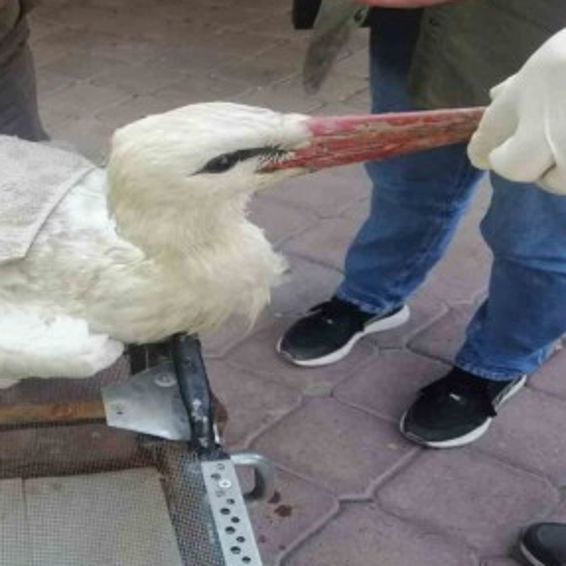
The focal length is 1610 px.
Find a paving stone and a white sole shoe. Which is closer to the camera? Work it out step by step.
Paving stone: pixel (468, 497), depth ≈ 216.7 cm
White sole shoe: pixel (352, 342), depth ≈ 245.1 cm
Comparison: 216.7 < 245.1
Answer: paving stone
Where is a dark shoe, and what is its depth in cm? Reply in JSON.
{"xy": [334, 332], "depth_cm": 244.0}
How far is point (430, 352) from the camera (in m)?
2.455
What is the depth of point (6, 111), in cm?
182.9
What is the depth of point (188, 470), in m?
1.448
